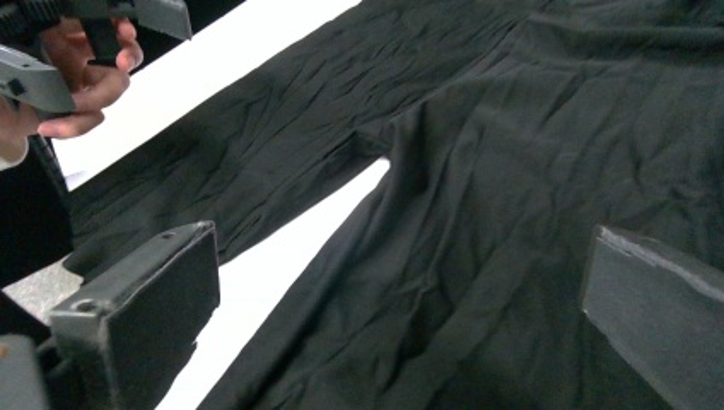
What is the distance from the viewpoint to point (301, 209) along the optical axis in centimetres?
21.7

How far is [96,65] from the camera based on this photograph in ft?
0.897

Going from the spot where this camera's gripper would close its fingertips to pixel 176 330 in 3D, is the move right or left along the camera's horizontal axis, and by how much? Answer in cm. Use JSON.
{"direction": "left", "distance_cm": 4.5}

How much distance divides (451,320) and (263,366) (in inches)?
3.39

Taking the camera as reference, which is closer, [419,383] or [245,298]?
[419,383]

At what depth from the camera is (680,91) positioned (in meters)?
0.177

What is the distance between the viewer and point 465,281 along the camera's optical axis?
6.28 inches

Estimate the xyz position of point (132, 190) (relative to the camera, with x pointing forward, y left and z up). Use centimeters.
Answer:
(30.0, 18.6, 1.3)

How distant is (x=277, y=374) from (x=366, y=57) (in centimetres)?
23.6

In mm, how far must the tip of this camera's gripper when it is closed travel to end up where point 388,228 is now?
75

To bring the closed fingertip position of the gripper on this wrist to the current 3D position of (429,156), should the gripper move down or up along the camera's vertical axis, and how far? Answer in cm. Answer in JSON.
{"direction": "up", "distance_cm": 3.6}

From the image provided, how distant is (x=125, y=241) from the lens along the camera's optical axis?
0.260 m

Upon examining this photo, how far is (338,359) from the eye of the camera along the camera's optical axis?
158mm

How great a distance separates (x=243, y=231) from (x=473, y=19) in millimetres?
222

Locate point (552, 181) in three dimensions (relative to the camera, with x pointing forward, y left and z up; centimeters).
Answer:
(17.3, -9.0, 1.1)

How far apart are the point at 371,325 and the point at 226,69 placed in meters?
0.324

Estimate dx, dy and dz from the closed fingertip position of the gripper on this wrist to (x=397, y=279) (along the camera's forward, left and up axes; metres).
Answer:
(0.058, -0.008, -0.025)

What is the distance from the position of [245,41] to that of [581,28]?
327 mm

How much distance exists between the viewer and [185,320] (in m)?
0.074

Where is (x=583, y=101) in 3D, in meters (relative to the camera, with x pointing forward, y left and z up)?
(0.195, -0.118, 0.055)

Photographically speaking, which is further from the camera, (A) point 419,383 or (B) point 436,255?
(B) point 436,255

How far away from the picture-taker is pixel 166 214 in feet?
0.870

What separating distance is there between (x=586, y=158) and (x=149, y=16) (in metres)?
0.283

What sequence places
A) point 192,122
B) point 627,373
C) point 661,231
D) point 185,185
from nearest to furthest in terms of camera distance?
point 627,373
point 661,231
point 185,185
point 192,122

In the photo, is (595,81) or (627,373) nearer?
(627,373)

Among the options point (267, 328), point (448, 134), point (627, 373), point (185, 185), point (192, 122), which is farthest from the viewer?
point (192, 122)

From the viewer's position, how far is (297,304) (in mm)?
181
